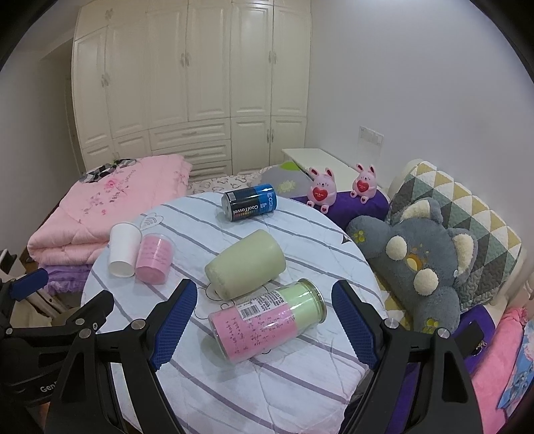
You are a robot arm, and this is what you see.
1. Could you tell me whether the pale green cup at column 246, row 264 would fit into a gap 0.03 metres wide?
no
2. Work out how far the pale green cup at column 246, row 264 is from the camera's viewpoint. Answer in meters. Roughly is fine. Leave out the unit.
0.28
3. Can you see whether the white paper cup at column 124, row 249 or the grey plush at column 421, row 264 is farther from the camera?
grey plush
